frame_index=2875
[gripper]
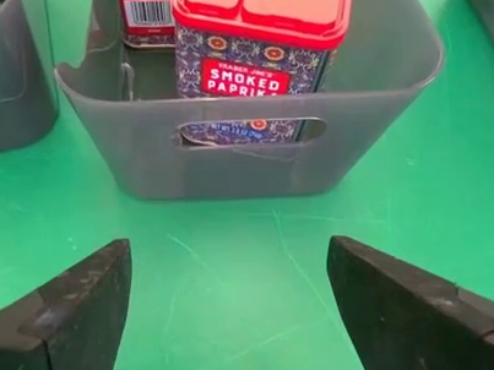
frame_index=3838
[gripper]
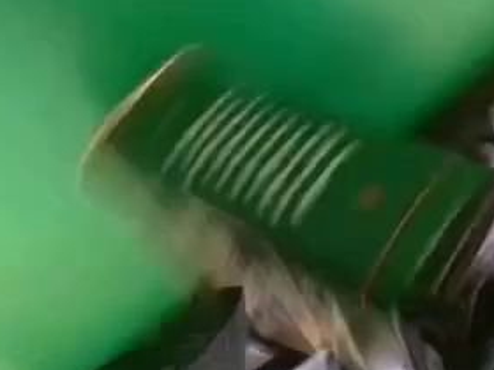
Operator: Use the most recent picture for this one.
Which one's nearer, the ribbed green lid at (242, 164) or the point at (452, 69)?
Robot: It's the ribbed green lid at (242, 164).
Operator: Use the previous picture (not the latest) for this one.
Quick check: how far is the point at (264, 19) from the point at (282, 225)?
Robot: 10.6 cm or so.
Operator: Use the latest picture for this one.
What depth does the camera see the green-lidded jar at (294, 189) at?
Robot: The green-lidded jar at (294, 189) sits about 11.3 cm away.
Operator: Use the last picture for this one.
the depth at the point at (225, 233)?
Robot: Around 12.1 cm.
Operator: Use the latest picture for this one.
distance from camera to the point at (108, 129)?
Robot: About 15.3 cm.
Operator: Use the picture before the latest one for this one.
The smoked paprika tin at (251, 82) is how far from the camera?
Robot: Depth: 18.0 cm.
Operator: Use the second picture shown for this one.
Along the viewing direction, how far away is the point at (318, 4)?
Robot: It's roughly 15.0 cm from the lens.
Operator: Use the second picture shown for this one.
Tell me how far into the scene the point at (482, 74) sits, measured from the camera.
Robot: About 18.0 cm.
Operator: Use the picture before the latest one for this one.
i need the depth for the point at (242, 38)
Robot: About 16.1 cm.
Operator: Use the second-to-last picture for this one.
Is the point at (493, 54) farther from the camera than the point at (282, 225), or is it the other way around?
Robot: the point at (493, 54)
